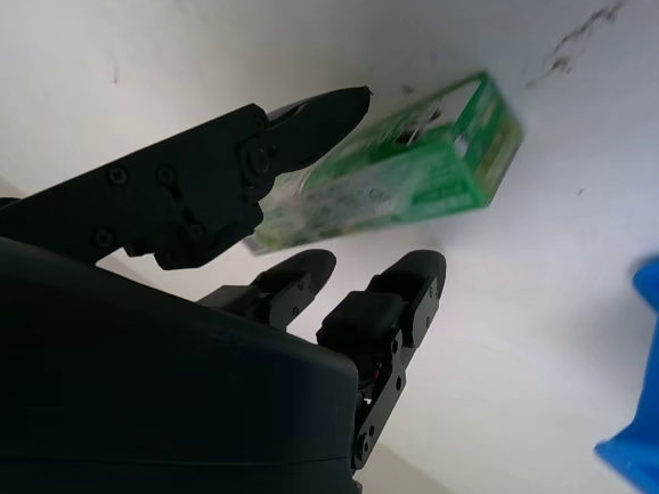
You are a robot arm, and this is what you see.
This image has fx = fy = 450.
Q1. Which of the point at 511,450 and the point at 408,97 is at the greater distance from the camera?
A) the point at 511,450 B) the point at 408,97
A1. A

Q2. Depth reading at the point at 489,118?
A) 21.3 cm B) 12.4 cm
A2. B

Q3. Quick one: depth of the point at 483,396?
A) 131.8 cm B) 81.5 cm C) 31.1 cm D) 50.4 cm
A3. C

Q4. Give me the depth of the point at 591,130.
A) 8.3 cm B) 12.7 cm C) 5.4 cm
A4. B

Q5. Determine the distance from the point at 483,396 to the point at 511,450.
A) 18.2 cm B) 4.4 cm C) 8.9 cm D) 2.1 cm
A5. C

